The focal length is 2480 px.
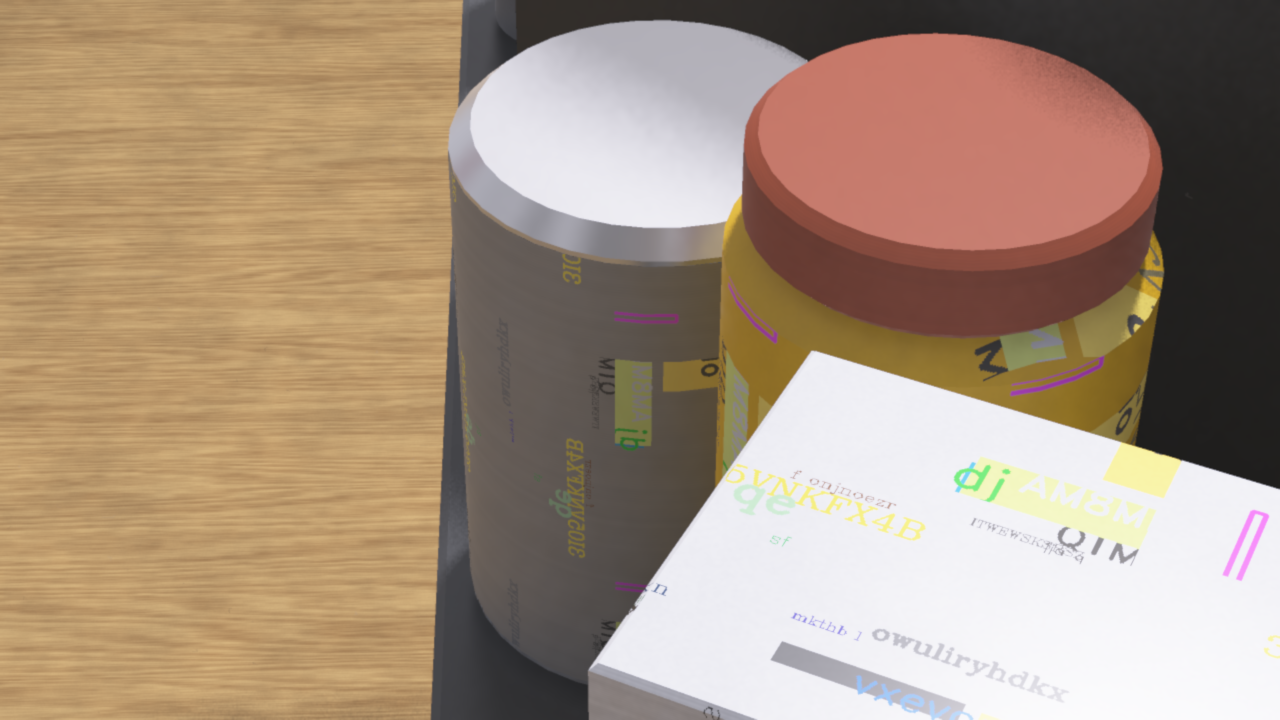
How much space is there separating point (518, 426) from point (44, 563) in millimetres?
1327

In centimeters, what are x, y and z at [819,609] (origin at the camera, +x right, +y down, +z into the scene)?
(1.9, 2.7, 26.9)

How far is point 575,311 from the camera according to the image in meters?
0.418

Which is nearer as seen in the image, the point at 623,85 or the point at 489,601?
the point at 623,85

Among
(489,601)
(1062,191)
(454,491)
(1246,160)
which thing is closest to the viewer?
(1062,191)

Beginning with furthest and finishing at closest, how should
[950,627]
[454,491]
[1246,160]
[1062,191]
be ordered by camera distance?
[454,491], [1246,160], [1062,191], [950,627]

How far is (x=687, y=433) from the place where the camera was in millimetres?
431

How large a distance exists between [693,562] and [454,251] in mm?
179

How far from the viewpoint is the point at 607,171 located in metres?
0.421

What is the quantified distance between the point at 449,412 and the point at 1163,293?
6.58 inches

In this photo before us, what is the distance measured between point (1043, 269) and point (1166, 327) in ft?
0.419

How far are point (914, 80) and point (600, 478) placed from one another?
0.108 m

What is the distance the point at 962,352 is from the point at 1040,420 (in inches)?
1.91

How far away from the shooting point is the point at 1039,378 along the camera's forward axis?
0.343 meters

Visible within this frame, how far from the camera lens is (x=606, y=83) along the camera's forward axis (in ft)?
1.453

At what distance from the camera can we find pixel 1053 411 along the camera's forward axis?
1.141 ft

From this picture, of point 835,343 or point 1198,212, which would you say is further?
point 1198,212

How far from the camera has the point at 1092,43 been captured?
436mm

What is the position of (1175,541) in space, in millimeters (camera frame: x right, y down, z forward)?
(60, 20, 278)

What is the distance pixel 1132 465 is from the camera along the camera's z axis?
288mm

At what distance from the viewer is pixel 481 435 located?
456 mm

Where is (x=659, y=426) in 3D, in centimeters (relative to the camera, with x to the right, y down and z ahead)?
(0.3, 1.2, 43.0)

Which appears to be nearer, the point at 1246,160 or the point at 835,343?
the point at 835,343
